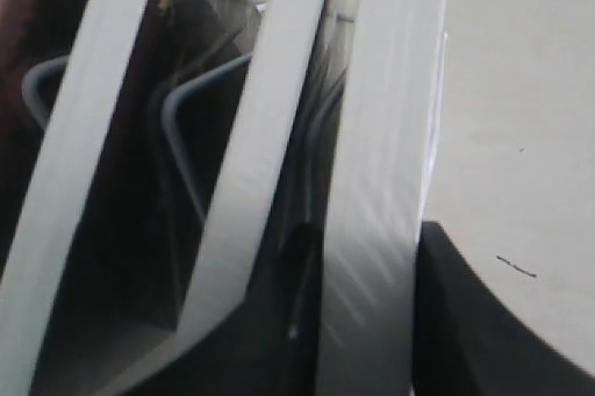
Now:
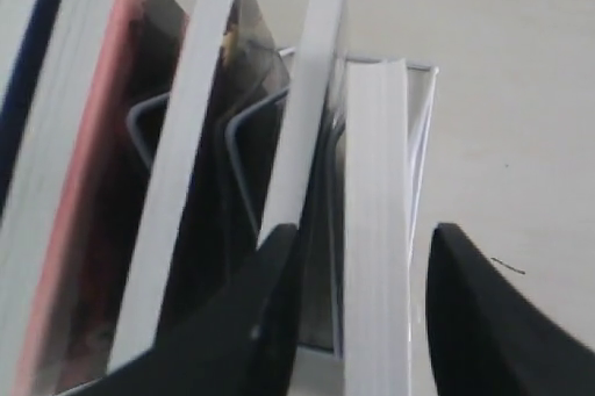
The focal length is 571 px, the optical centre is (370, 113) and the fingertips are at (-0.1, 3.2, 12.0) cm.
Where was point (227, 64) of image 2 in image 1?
[165, 7]
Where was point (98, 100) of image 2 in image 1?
out of view
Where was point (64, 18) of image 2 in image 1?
out of view
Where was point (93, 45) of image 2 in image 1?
out of view
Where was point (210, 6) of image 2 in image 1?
out of view
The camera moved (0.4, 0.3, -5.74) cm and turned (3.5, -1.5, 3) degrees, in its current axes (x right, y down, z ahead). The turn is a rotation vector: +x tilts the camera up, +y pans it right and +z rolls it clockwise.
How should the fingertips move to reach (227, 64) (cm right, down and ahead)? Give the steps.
In image 1: (165, 7)
Lens distortion: small
Without the rotation = (165, 7) rotated by (-3.5, 1.5, -3) degrees = (179, 54)
Disparity in x = 179 − 227 = -48 px
Pixels from centre = 179 − 370 = -191 px
Depth = (focal length × move right − pixels from centre × move ahead) / disparity = (571 × 0.4 − (-191) × (-5.74)) / (-48) = (228.4 − 1096.34) / (-48) = -867.94 / (-48) = 18.1 cm
Right of the camera = (x − centre x) × depth / focal length = (227 − 370) × 18.1 / 571 = -4.5 cm
Down from the camera = (y − centre y) × depth / focal length = (64 − 113) × 18.1 / 571 = -1.6 cm
Offset = (right, down, depth) − fingertips = (-4.5, -1.6, 18.1) − (-0.1, 3.2, 12.0) = (-4.4, -4.8, 6.1) cm
Would the fingertips close on that exact spot? no
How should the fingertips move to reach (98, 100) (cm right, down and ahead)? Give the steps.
In image 1: out of view, so can't triangulate
Depth ≈ 18.6 cm
Right of the camera = (x − centre x) × depth / focal length = (98 − 370) × 18.6 / 571 = -8.9 cm
Down from the camera = (y − centre y) × depth / focal length = (100 − 113) × 18.6 / 571 = -0.4 cm
Offset = (right, down, depth) − fingertips = (-8.9, -0.4, 18.6) − (-0.1, 3.2, 12.0) = (-8.8, -3.6, 6.6) cm
Would the fingertips close on that exact spot? no
